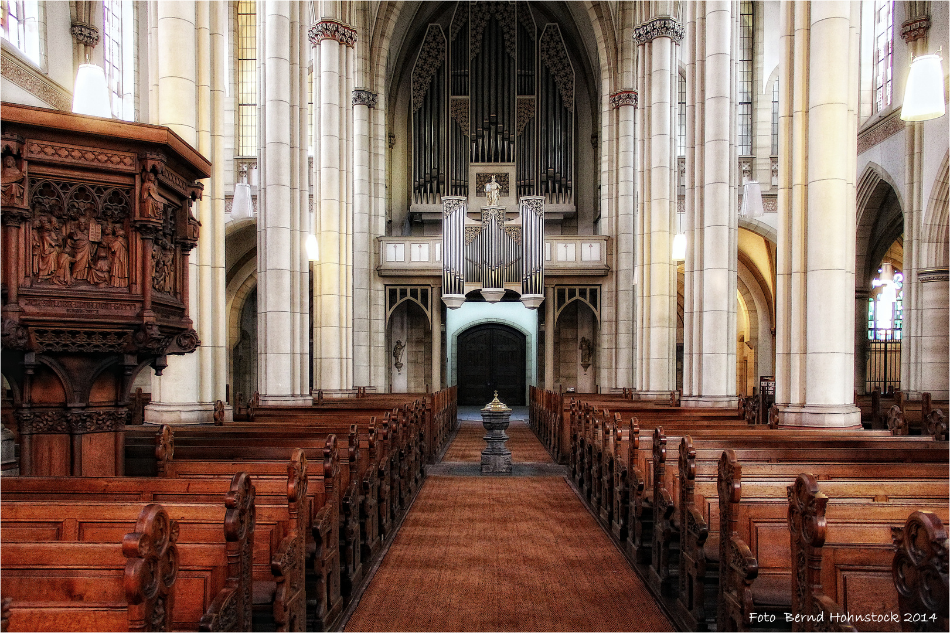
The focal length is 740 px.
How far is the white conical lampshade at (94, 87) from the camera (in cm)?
457.8
